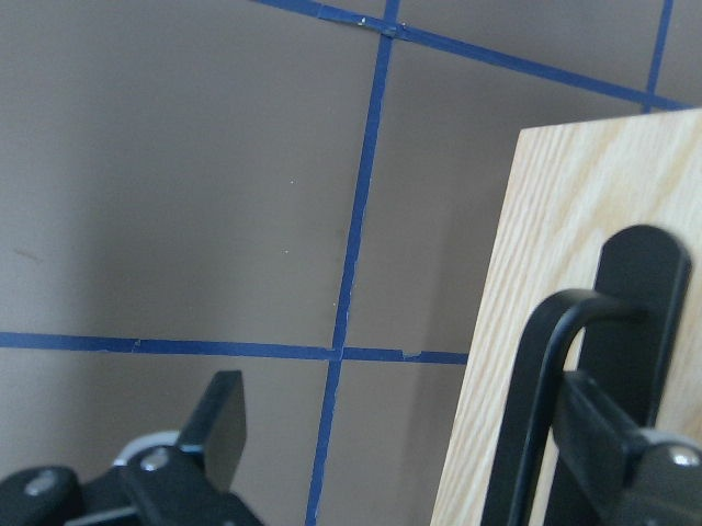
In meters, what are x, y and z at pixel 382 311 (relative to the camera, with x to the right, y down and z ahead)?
(0.017, 0.038, 0.389)

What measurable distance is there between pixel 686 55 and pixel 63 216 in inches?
19.51

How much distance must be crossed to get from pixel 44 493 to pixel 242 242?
26.6 cm

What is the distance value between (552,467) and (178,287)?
25.5 cm

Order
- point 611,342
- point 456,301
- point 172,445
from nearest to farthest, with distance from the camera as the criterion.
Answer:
point 172,445 → point 611,342 → point 456,301

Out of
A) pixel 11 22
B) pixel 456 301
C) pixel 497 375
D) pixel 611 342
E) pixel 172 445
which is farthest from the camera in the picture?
pixel 456 301

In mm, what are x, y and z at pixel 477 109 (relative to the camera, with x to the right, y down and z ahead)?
(88, -114, 383)

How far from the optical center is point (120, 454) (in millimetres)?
349

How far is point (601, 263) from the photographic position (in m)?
0.177

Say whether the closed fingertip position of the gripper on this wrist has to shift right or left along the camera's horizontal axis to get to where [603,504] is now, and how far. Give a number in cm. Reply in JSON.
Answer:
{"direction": "right", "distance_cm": 4.2}

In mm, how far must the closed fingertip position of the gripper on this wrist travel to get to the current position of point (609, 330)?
73

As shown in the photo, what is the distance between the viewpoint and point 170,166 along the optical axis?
12.88 inches

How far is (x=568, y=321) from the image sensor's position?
0.474 feet

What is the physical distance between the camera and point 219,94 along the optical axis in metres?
0.328

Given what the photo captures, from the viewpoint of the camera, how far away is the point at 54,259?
31.7cm

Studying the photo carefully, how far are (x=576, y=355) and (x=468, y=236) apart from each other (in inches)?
8.67

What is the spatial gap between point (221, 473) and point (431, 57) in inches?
12.82

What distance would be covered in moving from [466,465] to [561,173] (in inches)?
5.80

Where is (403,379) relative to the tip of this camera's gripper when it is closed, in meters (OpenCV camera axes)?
(0.023, 0.055, 0.245)

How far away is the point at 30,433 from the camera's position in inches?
12.99

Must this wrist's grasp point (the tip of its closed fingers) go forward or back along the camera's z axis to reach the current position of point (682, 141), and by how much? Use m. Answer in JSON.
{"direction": "forward", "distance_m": 0.019}

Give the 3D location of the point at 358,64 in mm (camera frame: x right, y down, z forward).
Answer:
(-1, -135, 351)

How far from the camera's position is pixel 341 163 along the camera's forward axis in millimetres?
360

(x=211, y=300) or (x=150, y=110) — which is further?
(x=211, y=300)

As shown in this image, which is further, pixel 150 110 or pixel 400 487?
pixel 400 487

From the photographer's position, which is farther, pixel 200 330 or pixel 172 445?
pixel 200 330

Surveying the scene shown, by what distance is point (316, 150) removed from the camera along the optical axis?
1.158 ft
